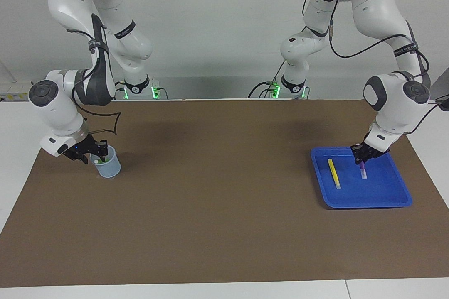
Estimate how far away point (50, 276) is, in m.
0.789
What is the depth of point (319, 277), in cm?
79.1
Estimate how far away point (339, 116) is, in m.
1.196
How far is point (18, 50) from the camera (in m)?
1.662
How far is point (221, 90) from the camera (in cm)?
203.7
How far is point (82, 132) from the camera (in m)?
0.725
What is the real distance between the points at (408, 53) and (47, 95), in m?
0.996
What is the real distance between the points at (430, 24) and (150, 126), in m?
1.883
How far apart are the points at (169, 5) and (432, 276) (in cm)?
170.5
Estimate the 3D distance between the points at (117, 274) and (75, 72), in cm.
61.2
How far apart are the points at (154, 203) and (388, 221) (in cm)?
83.8
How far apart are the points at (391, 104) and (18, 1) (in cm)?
187.8
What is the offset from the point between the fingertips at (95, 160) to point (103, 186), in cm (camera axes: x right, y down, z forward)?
0.5, 10.2, 5.6
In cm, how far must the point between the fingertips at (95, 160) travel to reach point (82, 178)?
13.6
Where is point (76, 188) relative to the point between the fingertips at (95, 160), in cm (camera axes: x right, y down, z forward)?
-9.6, 10.7, 5.2
